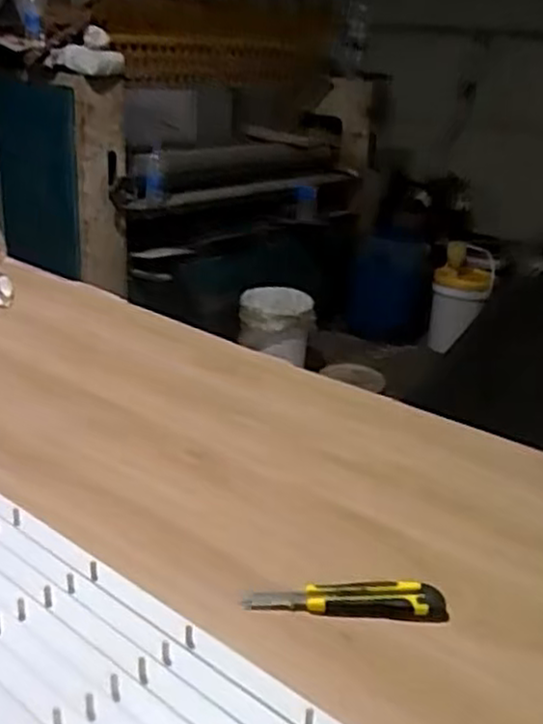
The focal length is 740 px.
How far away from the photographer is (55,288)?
1.693 metres

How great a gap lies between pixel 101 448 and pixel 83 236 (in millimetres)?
1699

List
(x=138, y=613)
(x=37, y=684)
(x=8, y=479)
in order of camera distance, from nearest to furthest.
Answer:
(x=37, y=684)
(x=138, y=613)
(x=8, y=479)

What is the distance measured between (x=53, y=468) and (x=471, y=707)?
23.01 inches

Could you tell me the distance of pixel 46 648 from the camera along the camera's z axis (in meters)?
0.617

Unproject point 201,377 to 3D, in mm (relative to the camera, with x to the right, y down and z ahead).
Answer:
(-124, 29, 1291)

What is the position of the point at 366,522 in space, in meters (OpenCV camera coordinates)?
(0.116, 0.197, 0.903)

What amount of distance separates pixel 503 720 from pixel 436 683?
0.207ft

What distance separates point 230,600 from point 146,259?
205.6cm

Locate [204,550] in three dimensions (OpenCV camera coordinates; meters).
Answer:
(-0.076, 0.214, 0.829)

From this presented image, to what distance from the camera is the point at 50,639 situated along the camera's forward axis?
2.058 ft

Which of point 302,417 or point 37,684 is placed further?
point 302,417

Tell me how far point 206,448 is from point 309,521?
0.713 ft

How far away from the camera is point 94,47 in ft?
7.523

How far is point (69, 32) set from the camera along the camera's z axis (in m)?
2.546

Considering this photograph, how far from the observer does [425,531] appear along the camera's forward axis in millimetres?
892

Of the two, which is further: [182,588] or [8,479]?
[8,479]

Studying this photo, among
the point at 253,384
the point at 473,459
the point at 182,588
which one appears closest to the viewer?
the point at 182,588

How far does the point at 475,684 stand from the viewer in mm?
678

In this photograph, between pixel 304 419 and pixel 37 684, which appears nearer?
pixel 37 684

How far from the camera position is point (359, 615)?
752 millimetres

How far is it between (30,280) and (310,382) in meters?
0.793

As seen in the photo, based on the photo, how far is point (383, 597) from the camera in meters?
0.762
